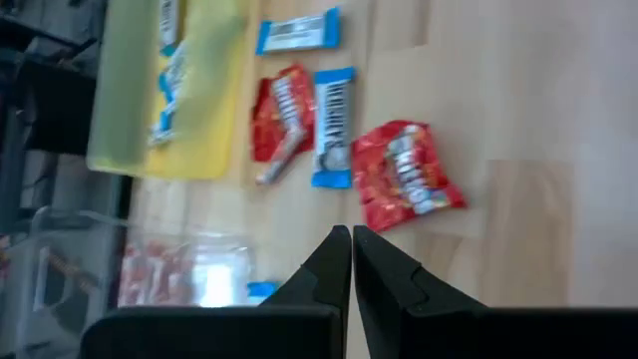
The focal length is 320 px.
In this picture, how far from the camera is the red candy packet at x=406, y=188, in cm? Approximately 21 cm
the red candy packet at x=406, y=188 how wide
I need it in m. Approximately 0.06 m
